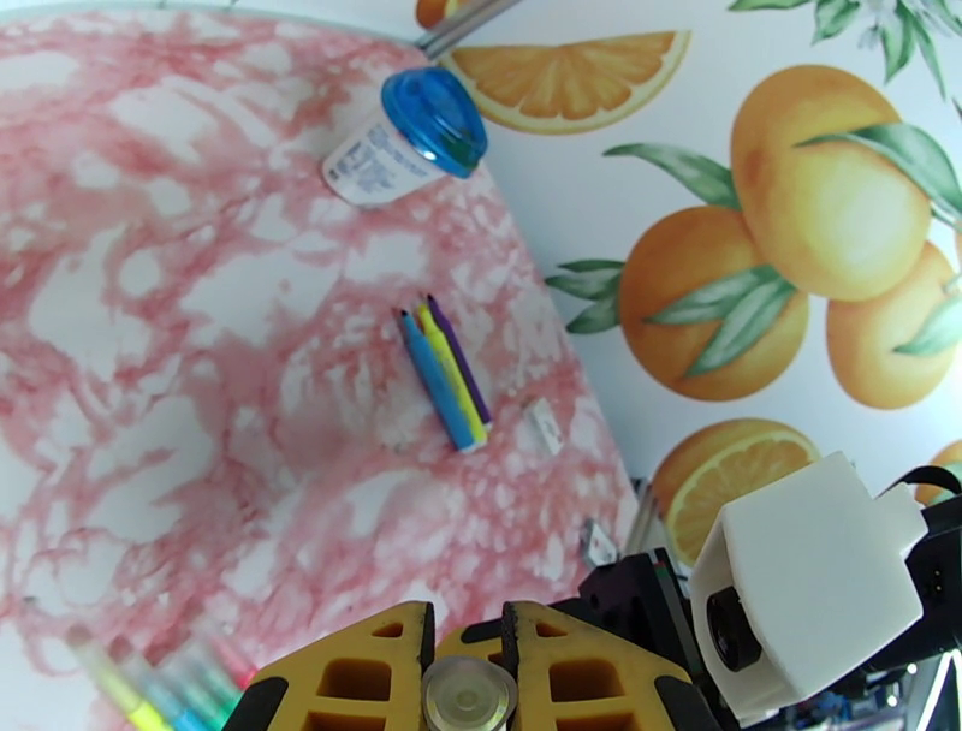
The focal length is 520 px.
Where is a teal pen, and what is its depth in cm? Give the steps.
Location: (428, 369)
Edges: (401, 312), (469, 450)
Size in the image = √((469 - 401)² + (450 - 312)²) = 154 px
Actual size ≈ 11.9 cm
Distance from the camera = focal length · actual size / size in the image = 520 · 11.9 / 154 = 40.2 cm
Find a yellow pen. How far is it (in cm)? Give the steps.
Location: (435, 338)
Edges: (420, 305), (484, 442)
Size in the image = √((484 - 420)² + (442 - 305)²) = 151 px
Actual size ≈ 12.2 cm
Distance from the camera = focal length · actual size / size in the image = 520 · 12.2 / 151 = 42.0 cm
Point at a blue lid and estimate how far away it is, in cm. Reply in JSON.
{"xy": [428, 105], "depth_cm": 31.7}
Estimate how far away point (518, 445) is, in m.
0.477
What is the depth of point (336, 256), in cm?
35.7
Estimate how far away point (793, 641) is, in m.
0.057
